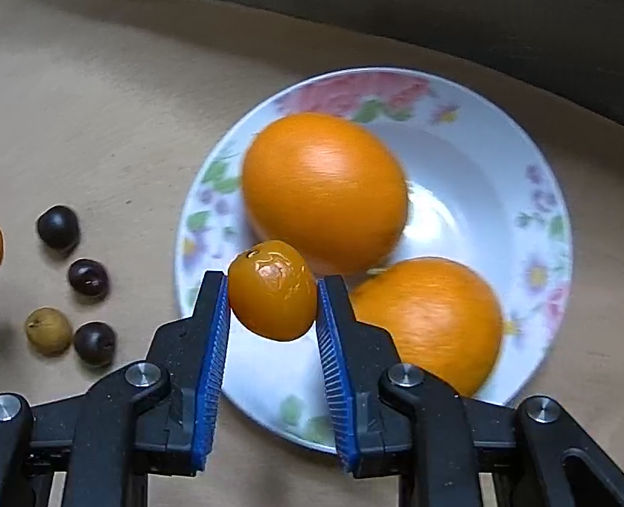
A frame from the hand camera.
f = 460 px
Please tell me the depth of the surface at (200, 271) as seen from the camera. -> 209 mm
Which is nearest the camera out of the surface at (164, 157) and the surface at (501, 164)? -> the surface at (501, 164)
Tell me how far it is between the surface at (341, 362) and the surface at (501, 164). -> 154 mm
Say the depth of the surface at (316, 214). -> 173 mm
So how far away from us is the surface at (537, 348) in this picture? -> 178 mm
